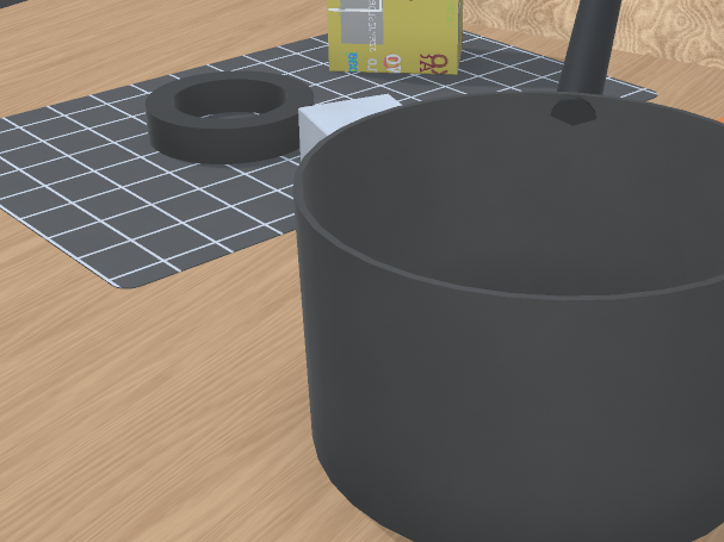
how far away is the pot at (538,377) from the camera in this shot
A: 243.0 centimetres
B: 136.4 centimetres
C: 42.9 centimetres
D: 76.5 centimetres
C
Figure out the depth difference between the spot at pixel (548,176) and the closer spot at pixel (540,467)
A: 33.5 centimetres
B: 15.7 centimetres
B
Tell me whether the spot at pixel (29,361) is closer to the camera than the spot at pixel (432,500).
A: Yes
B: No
B
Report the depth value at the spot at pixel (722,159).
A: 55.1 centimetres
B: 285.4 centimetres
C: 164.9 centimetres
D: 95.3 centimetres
A
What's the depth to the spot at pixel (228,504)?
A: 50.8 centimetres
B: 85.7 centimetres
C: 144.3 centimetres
A
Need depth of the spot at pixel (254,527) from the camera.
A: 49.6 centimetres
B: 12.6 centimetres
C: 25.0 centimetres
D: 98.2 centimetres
A
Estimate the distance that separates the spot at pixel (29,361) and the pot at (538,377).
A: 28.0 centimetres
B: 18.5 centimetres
A
